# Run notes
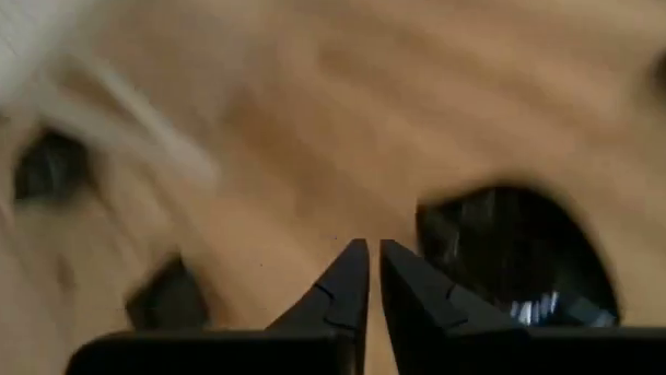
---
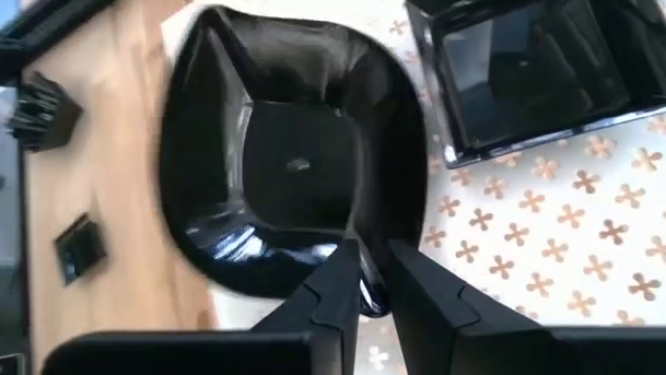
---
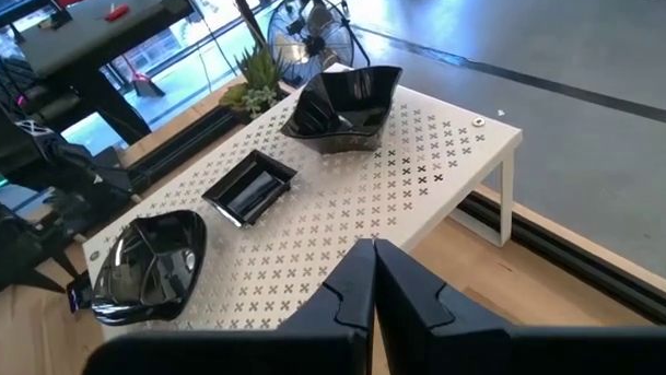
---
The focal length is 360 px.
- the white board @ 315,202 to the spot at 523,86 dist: 202cm.
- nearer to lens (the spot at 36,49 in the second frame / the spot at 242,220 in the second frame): The spot at 242,220 in the second frame.
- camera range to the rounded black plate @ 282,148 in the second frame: 15cm.
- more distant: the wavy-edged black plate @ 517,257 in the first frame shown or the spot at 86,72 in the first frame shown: The spot at 86,72 in the first frame shown.
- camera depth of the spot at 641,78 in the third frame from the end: 20cm.
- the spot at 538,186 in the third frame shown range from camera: 146cm.
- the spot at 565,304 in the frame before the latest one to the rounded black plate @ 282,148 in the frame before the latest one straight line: 11cm.
